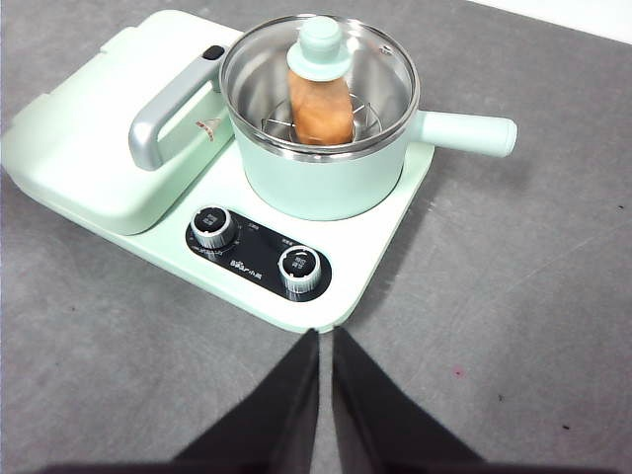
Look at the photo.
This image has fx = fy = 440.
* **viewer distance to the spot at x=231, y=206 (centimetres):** 40.0
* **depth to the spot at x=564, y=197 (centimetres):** 47.4
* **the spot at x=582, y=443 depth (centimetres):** 34.9
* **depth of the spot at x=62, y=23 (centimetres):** 64.5
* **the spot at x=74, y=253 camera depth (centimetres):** 43.9
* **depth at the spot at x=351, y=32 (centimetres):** 38.4
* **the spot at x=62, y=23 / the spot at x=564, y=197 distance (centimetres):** 70.8
